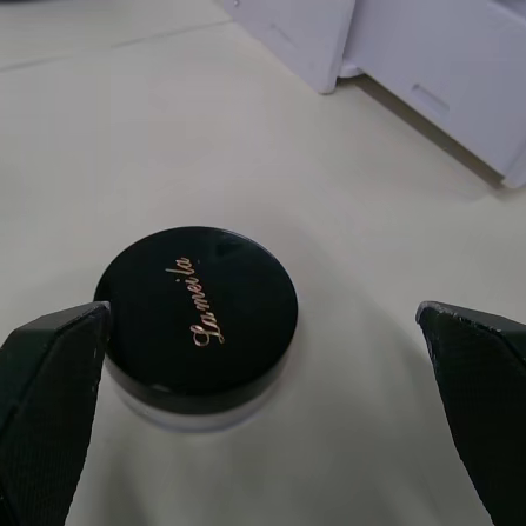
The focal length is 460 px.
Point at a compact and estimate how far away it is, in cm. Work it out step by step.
Pixel: (204, 303)
Edge pixels: (183, 228), (219, 428)
Apparent size = √((219 - 183)² + (428 - 228)²) = 203 px
True size ≈ 5.3 cm
Distance = focal length × true size / apparent size = 460 × 5.3 / 203 = 12.0 cm
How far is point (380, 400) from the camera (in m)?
0.13
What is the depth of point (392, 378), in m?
0.13
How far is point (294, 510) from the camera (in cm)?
11.0
